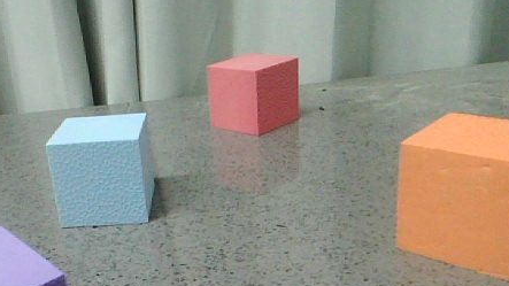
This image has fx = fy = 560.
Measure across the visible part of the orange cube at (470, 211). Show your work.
Actual span ≈ 8.4 cm
Opposite edges: (470, 269), (472, 115)
Span in pixels = √((472 − 470)² + (269 − 115)²) = 154 px
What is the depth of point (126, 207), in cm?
37.6
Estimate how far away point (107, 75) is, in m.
0.683
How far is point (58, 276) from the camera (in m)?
0.207
